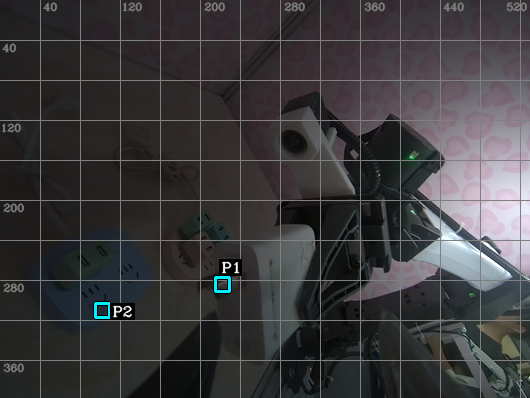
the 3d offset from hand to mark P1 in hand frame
3.2 cm to the left, 1.2 cm up, 1.1 cm forward
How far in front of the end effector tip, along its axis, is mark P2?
11.8 cm
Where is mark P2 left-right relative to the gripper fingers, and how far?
22.5 cm to the left
